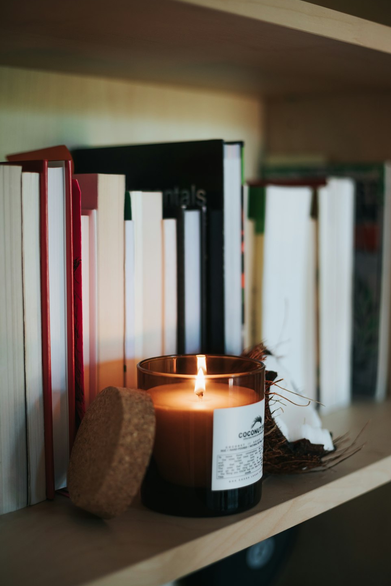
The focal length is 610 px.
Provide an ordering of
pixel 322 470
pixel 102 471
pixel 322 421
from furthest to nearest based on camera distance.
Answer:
pixel 322 421, pixel 322 470, pixel 102 471

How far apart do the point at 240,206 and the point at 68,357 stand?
242 millimetres

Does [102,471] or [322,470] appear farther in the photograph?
[322,470]

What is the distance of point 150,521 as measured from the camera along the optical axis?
479 millimetres

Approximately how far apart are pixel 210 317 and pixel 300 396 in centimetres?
12

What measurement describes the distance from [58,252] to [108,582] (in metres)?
0.26

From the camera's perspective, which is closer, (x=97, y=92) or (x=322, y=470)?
(x=322, y=470)

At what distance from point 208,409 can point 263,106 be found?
0.67 meters

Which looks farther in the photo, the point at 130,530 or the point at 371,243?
the point at 371,243

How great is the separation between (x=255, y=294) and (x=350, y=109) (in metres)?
0.35

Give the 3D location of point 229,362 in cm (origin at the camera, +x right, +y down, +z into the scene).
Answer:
(3, 6, 56)

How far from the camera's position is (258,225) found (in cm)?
75

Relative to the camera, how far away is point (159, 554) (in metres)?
0.42

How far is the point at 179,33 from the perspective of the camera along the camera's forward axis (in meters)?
0.50

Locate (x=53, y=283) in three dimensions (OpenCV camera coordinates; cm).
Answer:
(-12, -1, 51)

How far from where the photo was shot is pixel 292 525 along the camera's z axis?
20.4 inches

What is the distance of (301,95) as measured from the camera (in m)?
0.93

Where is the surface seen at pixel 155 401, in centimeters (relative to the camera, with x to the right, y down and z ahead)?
(-3, 9, 49)

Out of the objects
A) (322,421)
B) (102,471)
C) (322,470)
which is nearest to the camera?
(102,471)

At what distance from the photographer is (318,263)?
0.81 meters

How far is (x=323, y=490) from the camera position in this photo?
1.79 feet

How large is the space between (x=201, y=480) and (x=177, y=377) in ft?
0.27

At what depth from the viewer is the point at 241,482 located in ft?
1.59
